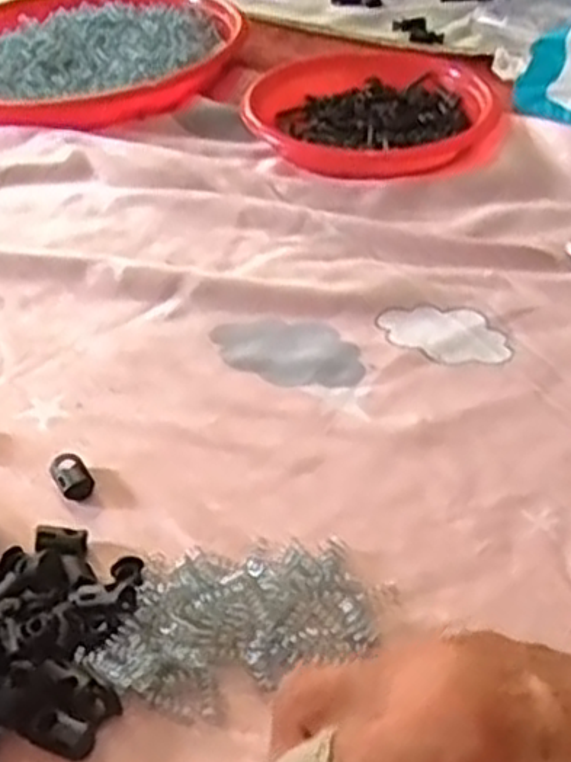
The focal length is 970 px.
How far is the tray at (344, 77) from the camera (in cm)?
66.9
